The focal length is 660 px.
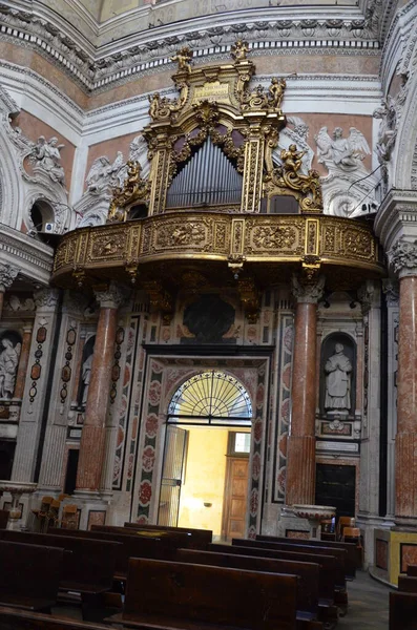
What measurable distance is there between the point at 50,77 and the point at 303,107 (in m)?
6.52

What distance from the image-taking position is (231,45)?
54.0ft

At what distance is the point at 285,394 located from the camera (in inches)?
559

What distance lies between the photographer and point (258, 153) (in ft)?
50.1

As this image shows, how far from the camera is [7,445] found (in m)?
15.9

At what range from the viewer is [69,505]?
45.4 ft

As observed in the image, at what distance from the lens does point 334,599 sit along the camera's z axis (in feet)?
21.1

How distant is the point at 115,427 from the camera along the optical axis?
1536 centimetres

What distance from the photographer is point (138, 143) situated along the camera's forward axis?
1688cm

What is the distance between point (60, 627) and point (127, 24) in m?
18.0

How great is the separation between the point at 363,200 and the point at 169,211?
4.38 metres

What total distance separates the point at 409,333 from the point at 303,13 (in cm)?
887

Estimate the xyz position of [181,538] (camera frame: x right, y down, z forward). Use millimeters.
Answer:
(-322, 2629, 7750)

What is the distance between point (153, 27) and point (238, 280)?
7.92 metres

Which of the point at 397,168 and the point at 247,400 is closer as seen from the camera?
the point at 397,168

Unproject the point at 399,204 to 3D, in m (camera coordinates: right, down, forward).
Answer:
(3.41, -1.98, 11.75)

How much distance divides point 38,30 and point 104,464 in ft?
35.2

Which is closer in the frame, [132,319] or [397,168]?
[397,168]

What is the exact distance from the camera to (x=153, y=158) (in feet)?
53.5

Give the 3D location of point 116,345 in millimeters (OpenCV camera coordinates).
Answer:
(-2232, 748, 15891)
